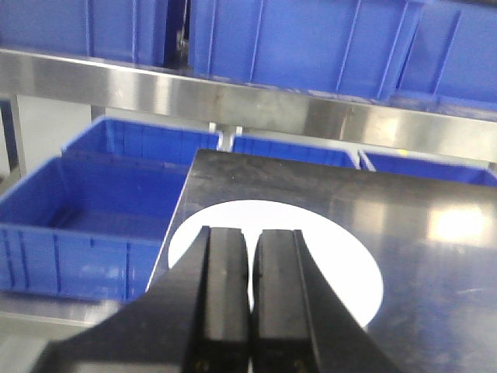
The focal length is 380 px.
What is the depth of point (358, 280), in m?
0.347
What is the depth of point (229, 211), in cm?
41.2
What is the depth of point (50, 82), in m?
0.535
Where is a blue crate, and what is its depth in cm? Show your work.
Location: (345, 47)
Edges: (190, 49), (408, 49)
Size in pixels = 408 - 190 = 218 px
Actual size ~ 33.0 cm
Distance from the camera = focal length * actual size / size in pixels = 380 * 33.0 / 218 = 57.5 cm
